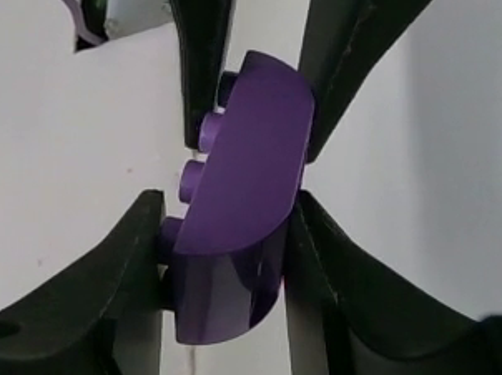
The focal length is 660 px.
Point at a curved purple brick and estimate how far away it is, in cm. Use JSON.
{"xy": [226, 264], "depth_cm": 11.9}
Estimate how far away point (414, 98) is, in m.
0.370
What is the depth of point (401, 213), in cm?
35.9
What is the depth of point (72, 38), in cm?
55.4
